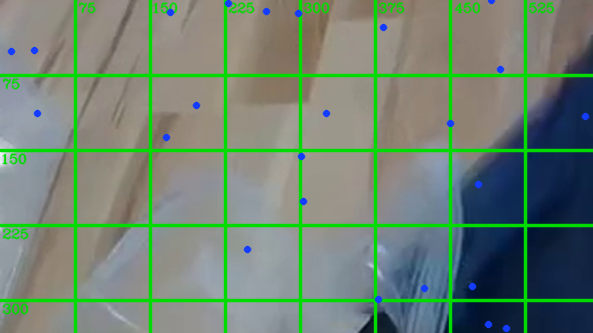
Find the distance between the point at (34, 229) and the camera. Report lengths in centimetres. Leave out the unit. 31.4
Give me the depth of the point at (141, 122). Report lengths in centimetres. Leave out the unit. 33.2
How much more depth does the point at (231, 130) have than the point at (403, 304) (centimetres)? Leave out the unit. 21.4
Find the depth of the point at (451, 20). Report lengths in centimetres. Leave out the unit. 30.5
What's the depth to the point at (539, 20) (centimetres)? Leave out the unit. 28.8
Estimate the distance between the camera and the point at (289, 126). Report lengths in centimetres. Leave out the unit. 29.9
